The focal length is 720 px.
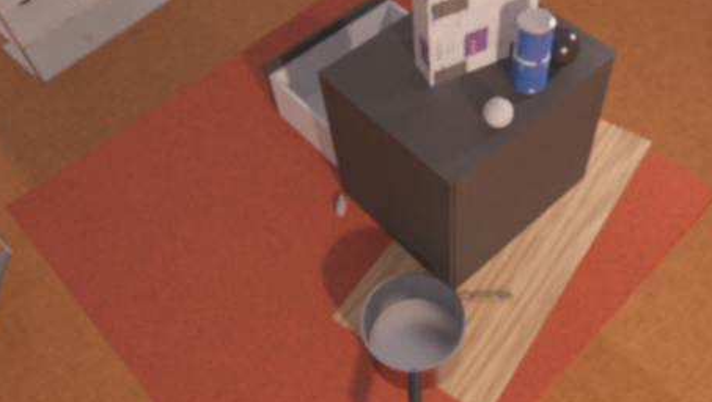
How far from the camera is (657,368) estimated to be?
1.84m

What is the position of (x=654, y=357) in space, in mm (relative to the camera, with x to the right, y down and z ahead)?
(771, 404, 1854)

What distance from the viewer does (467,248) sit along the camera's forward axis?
3.958ft

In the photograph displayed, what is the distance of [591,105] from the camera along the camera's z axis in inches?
46.64

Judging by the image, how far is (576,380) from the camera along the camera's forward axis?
1.85 m

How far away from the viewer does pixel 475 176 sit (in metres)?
1.04

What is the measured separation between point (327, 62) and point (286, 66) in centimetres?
10.9

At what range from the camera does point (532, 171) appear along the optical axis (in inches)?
46.74

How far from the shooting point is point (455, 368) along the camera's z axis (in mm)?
1206

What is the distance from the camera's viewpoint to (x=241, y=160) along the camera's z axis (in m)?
1.51

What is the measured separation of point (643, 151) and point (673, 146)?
894mm

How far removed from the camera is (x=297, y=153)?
150.9 centimetres

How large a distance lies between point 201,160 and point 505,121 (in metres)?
0.73

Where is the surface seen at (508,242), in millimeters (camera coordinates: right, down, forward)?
(282, 77, 1329)

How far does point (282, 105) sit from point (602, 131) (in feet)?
2.19

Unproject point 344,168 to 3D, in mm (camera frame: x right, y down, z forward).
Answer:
(-20, -60, 1346)
